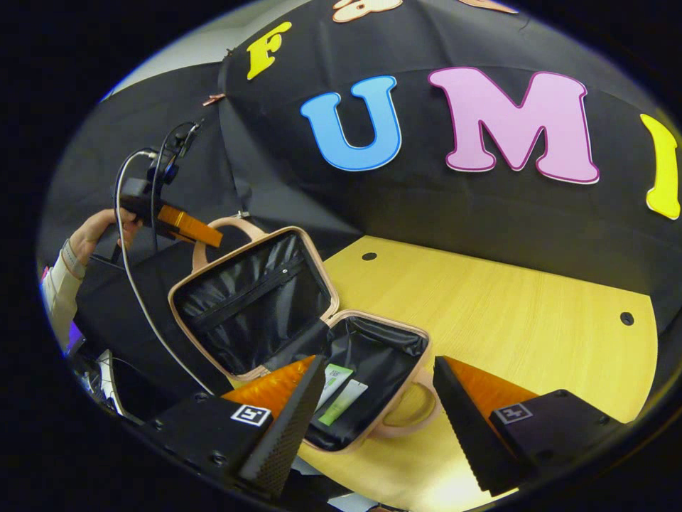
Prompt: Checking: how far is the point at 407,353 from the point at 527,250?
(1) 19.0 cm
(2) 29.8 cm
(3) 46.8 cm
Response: (3) 46.8 cm

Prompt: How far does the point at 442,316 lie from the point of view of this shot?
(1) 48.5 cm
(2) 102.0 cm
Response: (1) 48.5 cm

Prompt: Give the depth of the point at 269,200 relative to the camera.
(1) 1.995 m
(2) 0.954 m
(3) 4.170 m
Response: (2) 0.954 m

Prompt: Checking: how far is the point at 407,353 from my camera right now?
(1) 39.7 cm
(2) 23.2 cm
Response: (1) 39.7 cm

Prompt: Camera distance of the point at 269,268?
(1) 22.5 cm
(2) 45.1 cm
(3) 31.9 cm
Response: (2) 45.1 cm

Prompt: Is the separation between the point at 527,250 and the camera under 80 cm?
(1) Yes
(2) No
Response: (1) Yes

